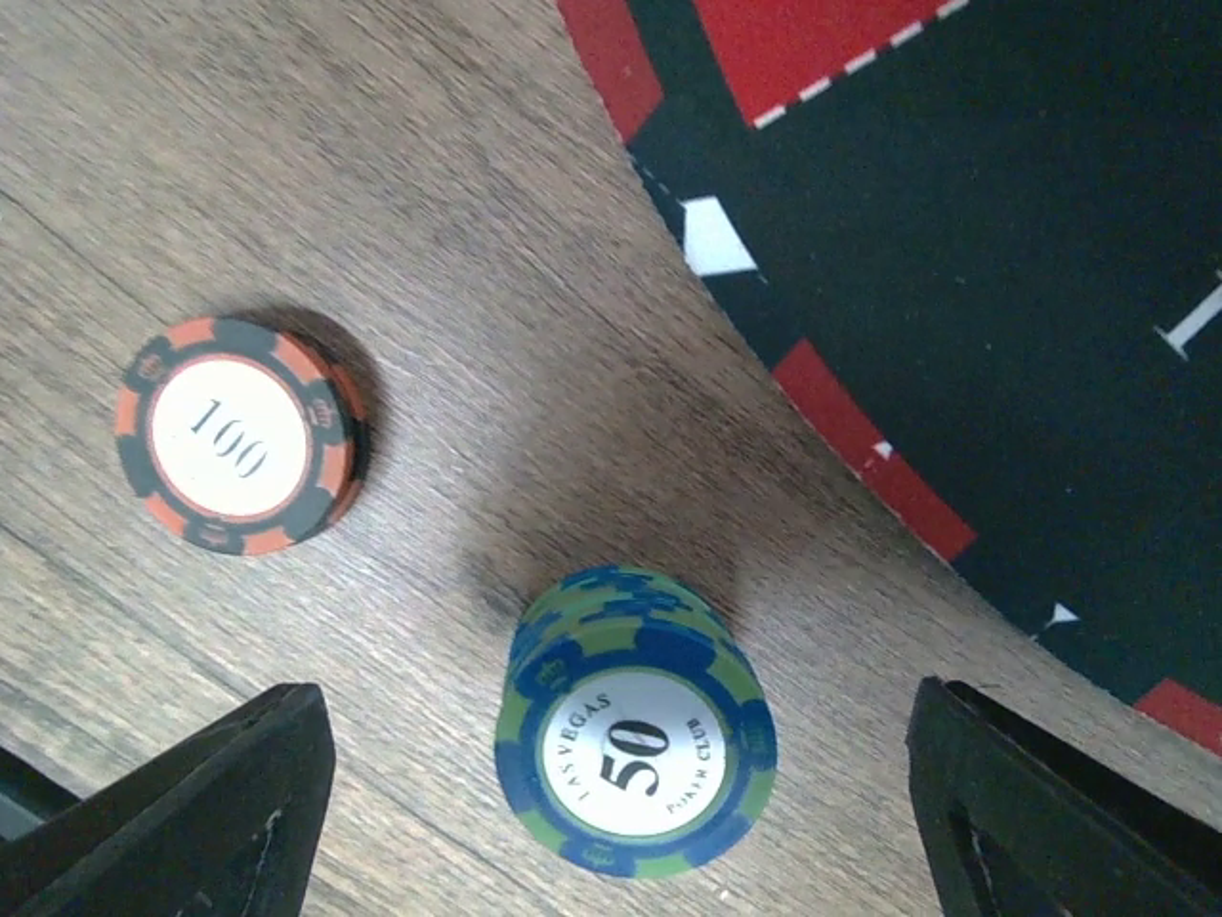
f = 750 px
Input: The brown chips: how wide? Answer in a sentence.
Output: The physical width of the brown chips comes out to 4.1 centimeters.
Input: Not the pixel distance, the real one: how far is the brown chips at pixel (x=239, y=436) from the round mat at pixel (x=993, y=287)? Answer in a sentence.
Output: distance from the brown chips to the round mat is roughly 12.3 centimeters
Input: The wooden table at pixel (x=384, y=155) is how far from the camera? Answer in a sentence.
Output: From the viewpoint of this photo, the wooden table is 12.1 centimeters away.
